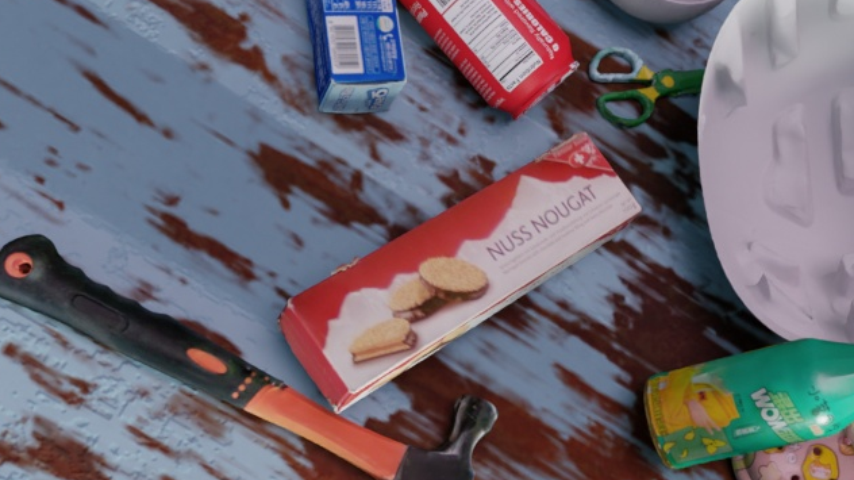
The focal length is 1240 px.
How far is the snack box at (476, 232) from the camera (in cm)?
83.9
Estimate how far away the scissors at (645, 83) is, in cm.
97.5
